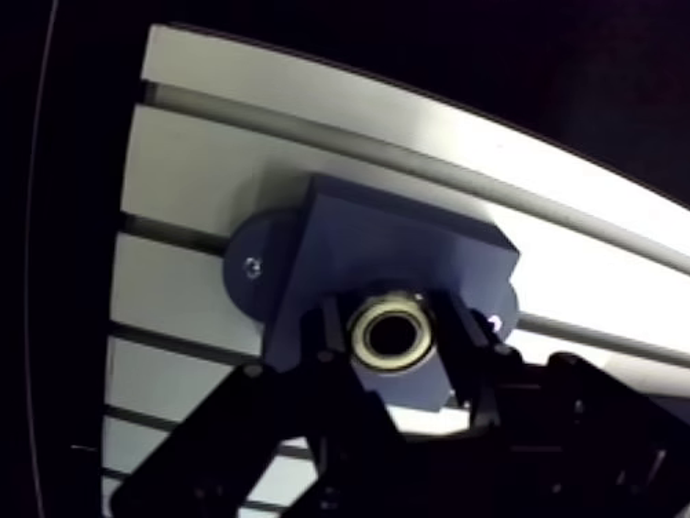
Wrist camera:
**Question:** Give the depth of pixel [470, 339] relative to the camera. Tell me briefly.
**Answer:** 14.9 cm.

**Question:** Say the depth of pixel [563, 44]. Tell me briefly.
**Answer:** Close to 17.2 cm.

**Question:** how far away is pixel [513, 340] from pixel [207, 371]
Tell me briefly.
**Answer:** Estimated: 13.6 cm.

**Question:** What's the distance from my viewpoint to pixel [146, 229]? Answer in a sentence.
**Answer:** Pixel [146, 229] sits about 19.2 cm away.

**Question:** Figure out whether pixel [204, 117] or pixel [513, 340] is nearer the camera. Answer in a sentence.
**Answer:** It looks like pixel [204, 117] is nearer.

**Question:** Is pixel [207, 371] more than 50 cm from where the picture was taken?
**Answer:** no

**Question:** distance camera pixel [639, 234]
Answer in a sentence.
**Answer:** It's about 21.4 cm away.

